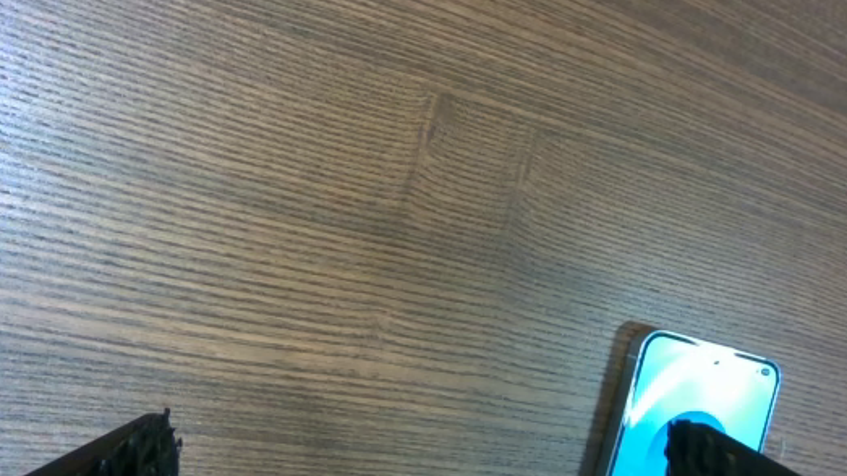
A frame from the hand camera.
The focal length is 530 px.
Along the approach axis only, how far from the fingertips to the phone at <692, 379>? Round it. The phone at <692, 379>: 9 centimeters.
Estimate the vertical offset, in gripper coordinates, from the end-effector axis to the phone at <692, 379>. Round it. The gripper should go 6 centimeters down.
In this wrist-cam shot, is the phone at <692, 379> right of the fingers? Yes
